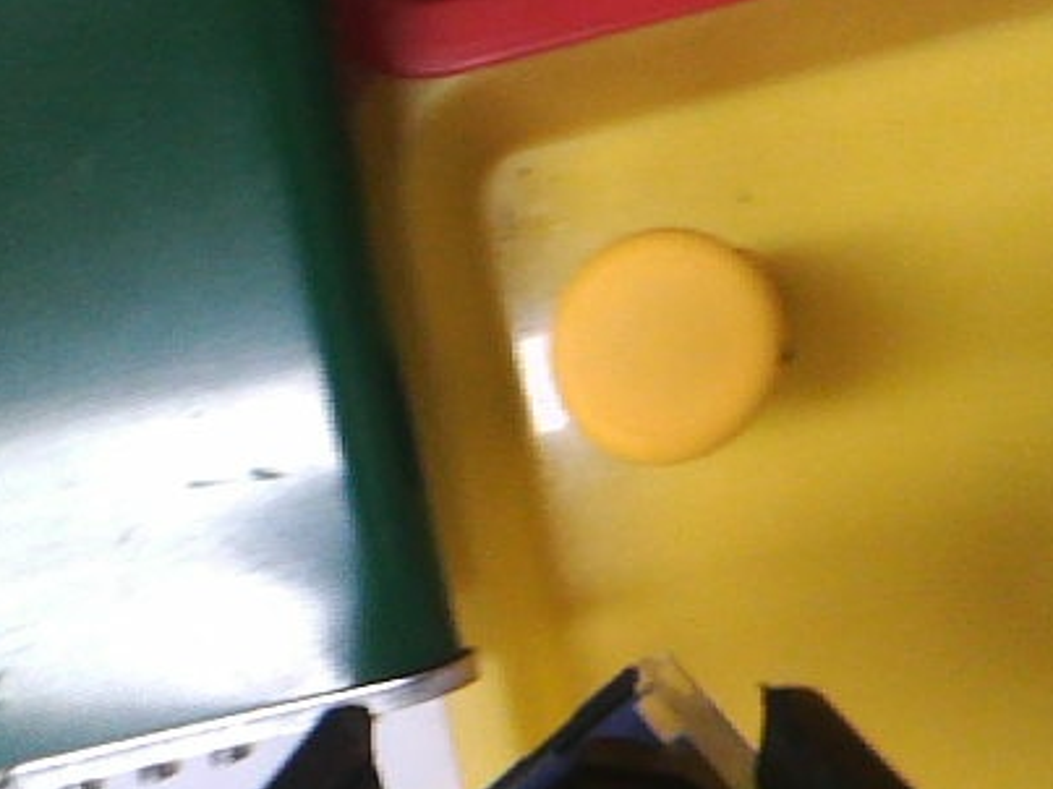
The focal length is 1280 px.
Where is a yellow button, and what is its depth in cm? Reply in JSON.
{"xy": [670, 322], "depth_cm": 20.8}
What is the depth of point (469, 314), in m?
0.270
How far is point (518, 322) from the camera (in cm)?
28.2
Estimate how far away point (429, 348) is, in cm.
25.5
